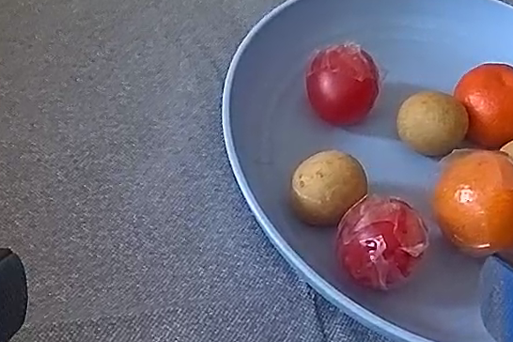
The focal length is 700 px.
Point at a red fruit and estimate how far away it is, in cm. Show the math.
Location: (379, 240)
Edge pixels: (348, 275), (413, 209)
Size in pixels = √((413 - 348)² + (275 - 209)²) = 93 px
Real size ≈ 3.0 cm
Distance = focal length × real size / size in pixels = 700 × 3.0 / 93 = 22.6 cm
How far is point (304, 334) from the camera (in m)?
0.22
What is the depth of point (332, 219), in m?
0.24
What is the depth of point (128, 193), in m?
0.25
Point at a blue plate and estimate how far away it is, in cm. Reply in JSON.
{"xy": [426, 36], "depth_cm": 33.3}
